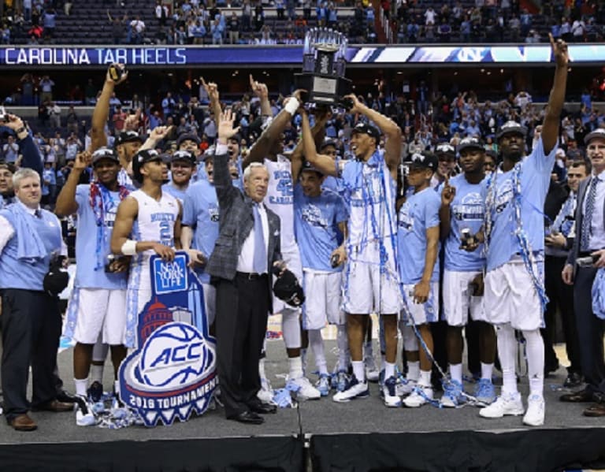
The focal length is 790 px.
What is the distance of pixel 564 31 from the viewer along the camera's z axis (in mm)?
27422

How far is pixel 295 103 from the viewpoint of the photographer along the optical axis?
5.91 metres

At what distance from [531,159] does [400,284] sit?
1346mm

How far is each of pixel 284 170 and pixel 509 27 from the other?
2405 cm

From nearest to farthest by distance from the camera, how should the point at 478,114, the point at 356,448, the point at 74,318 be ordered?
the point at 356,448, the point at 74,318, the point at 478,114

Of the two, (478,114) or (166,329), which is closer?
(166,329)

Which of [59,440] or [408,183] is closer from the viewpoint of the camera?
[59,440]

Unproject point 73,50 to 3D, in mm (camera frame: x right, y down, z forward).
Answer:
(-7926, -6439, 27266)

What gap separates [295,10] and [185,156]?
80.9ft

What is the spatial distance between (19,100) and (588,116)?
1886cm

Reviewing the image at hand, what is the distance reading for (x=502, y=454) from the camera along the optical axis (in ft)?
16.0

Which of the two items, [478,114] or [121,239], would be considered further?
[478,114]

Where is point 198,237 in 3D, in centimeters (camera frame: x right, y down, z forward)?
(-82, 1, 621)

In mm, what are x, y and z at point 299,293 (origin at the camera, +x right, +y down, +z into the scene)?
(-20, 414, 5668)

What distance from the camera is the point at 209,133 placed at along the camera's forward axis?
2189cm

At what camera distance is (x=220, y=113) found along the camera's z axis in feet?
19.1

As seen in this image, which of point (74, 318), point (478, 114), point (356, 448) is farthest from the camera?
point (478, 114)

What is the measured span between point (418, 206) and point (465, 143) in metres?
0.59

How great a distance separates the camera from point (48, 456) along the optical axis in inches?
188

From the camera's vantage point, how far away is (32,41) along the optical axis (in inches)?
1086

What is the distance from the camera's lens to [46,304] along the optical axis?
5730mm

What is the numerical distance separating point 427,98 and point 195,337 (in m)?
24.4

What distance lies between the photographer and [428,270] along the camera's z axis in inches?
233
